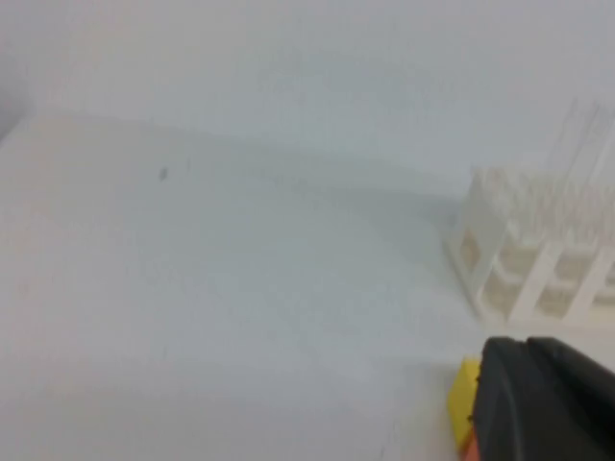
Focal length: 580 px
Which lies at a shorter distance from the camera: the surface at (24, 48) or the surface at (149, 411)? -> surface at (149, 411)
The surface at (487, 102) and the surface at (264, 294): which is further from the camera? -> surface at (487, 102)
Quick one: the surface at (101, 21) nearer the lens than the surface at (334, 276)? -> no
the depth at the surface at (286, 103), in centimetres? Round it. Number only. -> 59
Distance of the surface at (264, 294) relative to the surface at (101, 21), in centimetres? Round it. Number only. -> 33
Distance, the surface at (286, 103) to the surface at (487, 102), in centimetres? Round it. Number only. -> 20
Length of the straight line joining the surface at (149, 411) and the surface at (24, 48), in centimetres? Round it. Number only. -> 42
